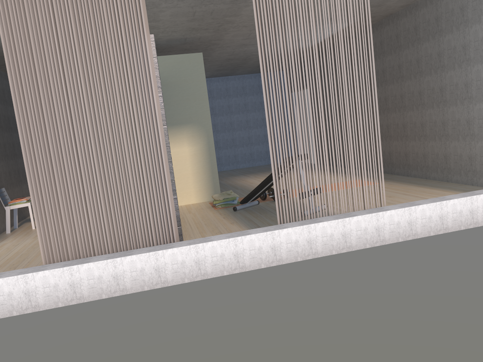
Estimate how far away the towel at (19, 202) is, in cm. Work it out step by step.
Edge pixels: (8, 203), (30, 199)
Actual span ≈ 36.3 cm
Span in the image = √((30 − 8)² + (203 − 199)²) = 22 px
Focal length ≈ 420 px
Depth = focal length × actual span / span in the image = 420 × 36.3 / 22 = 693.0 cm
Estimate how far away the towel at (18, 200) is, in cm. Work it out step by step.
Edge pixels: (8, 202), (30, 198)
Actual span ≈ 36.4 cm
Span in the image = √((30 − 8)² + (202 − 198)²) = 22 px
Depth = focal length × actual span / span in the image = 420 × 36.4 / 22 = 694.9 cm
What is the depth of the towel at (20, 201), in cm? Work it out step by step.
Edge pixels: (8, 203), (30, 199)
Actual span ≈ 36.2 cm
Span in the image = √((30 − 8)² + (203 − 199)²) = 22 px
Depth = focal length × actual span / span in the image = 420 × 36.2 / 22 = 691.1 cm
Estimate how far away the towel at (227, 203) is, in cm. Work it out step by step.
Edge pixels: (215, 206), (238, 202)
Actual span ≈ 37.7 cm
Span in the image = √((238 − 215)² + (206 − 202)²) = 23 px
Depth = focal length × actual span / span in the image = 420 × 37.7 / 23 = 688.4 cm
